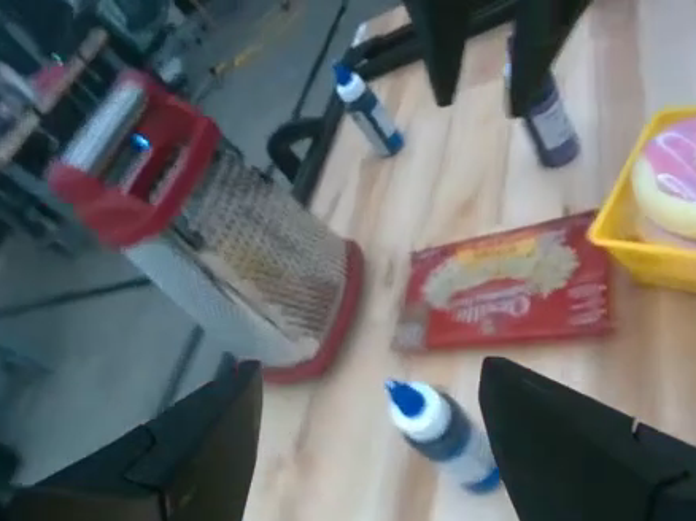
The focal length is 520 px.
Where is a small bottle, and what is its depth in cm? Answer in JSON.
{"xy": [428, 415], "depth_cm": 26.2}
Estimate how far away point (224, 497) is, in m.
0.079
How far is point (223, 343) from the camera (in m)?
0.450
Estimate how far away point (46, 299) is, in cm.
360.9
